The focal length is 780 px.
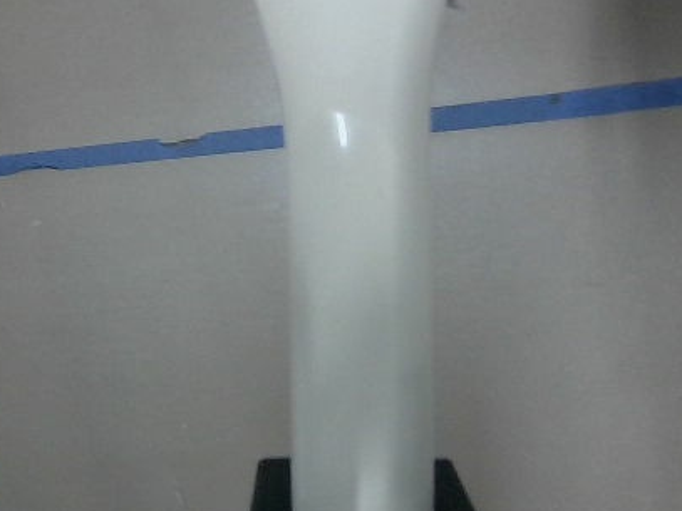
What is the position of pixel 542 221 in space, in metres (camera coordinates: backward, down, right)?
(-0.303, -0.013, 0.077)

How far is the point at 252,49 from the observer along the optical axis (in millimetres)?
300

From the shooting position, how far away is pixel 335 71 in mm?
113

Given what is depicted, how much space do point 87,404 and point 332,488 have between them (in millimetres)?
320

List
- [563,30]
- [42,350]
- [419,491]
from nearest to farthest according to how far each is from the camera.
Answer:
1. [419,491]
2. [563,30]
3. [42,350]

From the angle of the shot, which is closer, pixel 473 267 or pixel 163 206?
pixel 473 267

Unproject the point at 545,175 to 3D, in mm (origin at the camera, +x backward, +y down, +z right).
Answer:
(-295, -30, 76)

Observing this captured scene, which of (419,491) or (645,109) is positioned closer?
(419,491)

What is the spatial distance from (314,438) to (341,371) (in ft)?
0.040

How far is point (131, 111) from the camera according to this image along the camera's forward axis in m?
0.325

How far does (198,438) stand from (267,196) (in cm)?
14.4

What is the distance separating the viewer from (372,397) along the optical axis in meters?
0.119

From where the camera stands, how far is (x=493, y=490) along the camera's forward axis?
0.365m

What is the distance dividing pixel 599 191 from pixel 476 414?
11.6cm

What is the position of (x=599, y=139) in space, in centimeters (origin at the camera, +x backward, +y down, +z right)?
(-28.4, -4.2, 9.3)

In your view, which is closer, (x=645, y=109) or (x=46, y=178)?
(x=645, y=109)

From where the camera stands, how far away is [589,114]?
0.282 meters

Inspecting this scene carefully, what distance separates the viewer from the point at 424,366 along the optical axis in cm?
12.2

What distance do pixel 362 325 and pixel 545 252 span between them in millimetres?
206

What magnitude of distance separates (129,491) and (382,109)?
369 millimetres

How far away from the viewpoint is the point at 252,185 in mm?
327

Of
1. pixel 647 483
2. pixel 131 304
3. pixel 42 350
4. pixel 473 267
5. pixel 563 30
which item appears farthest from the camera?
pixel 42 350

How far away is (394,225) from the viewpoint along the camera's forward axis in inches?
4.59
